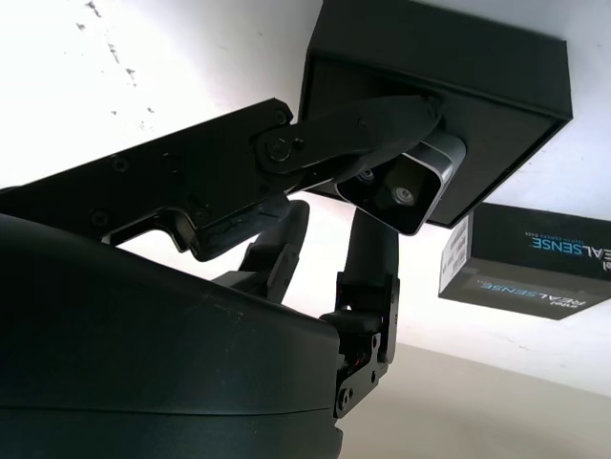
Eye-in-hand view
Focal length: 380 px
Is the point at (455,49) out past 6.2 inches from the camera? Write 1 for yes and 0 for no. 0
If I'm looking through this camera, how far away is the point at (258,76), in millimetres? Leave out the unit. 183
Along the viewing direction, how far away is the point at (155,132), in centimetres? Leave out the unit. 25.0
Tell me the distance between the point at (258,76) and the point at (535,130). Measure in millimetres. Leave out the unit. 124
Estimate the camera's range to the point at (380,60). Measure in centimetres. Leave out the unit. 11.7
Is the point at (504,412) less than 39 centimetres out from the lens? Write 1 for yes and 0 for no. 0
